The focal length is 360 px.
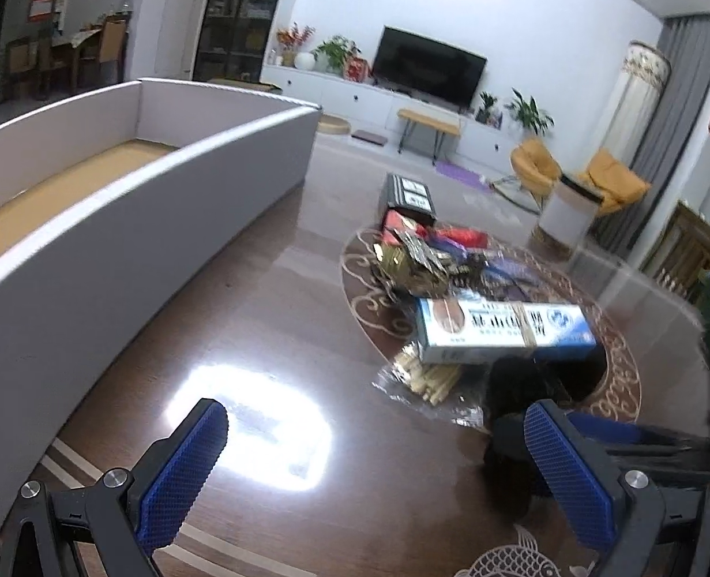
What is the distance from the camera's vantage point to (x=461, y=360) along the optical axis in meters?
0.237

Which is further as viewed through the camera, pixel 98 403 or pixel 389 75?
pixel 389 75

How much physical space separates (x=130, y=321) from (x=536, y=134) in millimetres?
3091

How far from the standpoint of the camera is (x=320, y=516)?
154 mm

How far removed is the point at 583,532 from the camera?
5.7 cm

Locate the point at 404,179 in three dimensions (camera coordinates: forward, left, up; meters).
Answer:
(0.456, -0.065, 0.145)

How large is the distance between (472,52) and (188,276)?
2.971 meters

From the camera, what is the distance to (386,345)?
0.855 ft

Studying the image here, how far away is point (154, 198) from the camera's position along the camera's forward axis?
18.1 cm

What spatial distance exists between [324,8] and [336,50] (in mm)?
457

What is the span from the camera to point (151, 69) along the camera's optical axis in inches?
128.53

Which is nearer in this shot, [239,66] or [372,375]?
[372,375]

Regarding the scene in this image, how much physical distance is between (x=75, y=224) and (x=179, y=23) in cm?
505.7

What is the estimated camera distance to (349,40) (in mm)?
2495

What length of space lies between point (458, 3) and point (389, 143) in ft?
4.555

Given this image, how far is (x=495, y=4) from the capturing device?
1.997m

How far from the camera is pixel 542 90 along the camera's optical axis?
2.276 meters

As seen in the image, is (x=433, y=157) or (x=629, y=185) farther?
(x=433, y=157)

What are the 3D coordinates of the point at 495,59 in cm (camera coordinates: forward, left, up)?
(226.3, -109.7, 185.7)

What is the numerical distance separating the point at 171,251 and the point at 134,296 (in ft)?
0.141

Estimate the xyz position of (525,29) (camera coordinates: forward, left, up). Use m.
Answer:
(2.039, -1.320, 2.089)

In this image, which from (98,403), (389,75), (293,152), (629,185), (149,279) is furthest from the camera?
(389,75)

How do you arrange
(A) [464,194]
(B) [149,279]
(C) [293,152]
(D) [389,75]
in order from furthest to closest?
1. (D) [389,75]
2. (A) [464,194]
3. (C) [293,152]
4. (B) [149,279]
